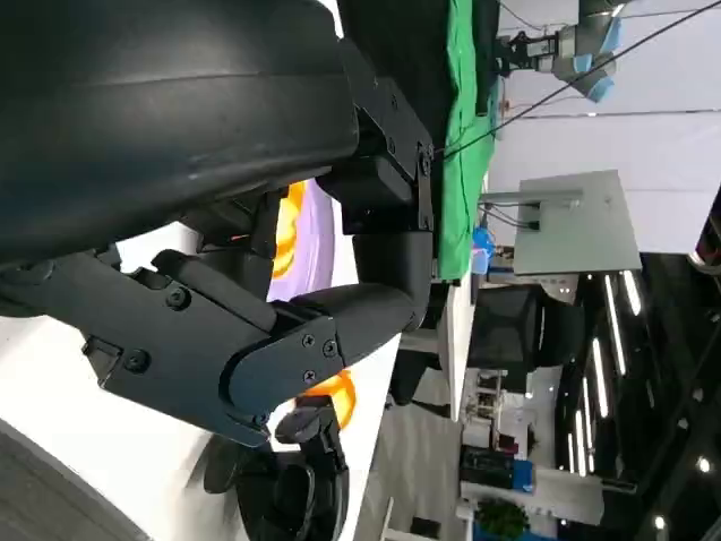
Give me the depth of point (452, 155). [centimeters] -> About 90.6 cm.
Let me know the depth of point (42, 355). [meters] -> About 0.206 m.
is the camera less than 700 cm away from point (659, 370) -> Yes.
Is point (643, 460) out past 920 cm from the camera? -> No.
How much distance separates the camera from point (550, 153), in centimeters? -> About 219.9 cm.
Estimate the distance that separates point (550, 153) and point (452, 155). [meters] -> About 1.540 m.
